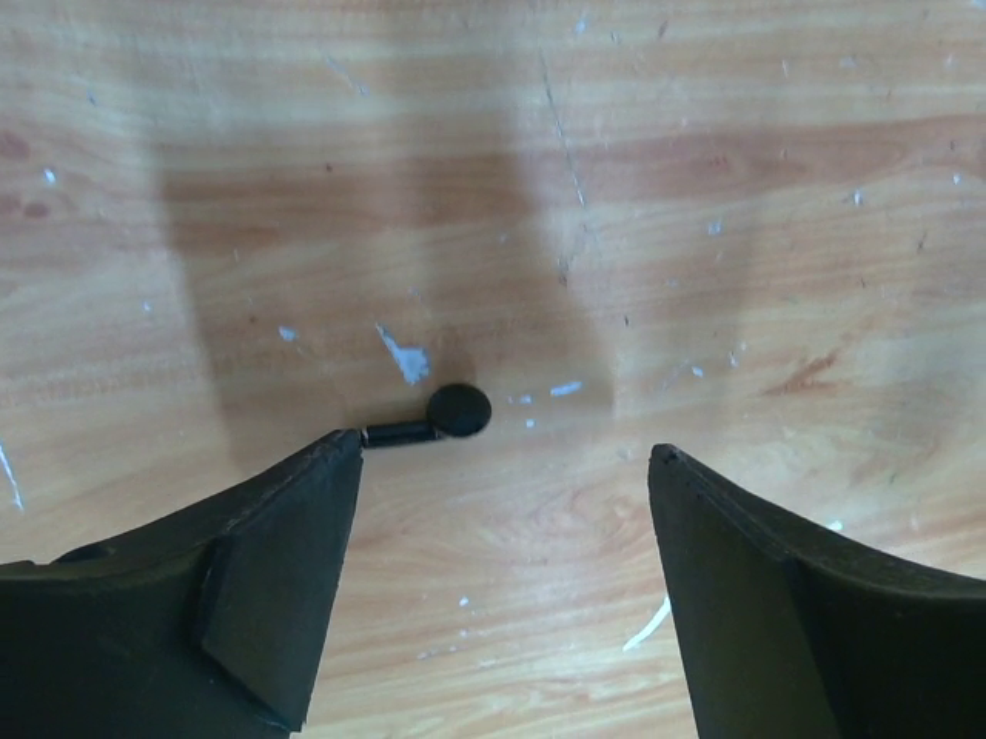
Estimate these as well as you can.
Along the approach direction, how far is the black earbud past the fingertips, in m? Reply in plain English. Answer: Estimated 0.008 metres.
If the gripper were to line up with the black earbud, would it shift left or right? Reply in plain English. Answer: The answer is left.
